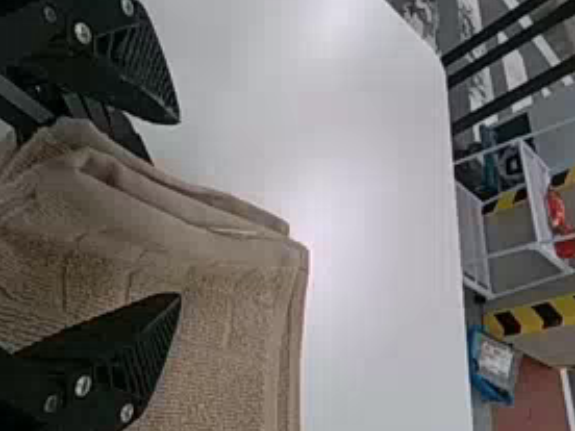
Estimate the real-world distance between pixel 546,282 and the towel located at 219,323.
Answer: approximately 197.7 cm
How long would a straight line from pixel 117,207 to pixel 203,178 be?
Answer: approximately 8.9 cm
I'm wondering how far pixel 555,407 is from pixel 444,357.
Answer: approximately 244.7 cm
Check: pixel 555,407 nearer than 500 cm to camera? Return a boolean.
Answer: true
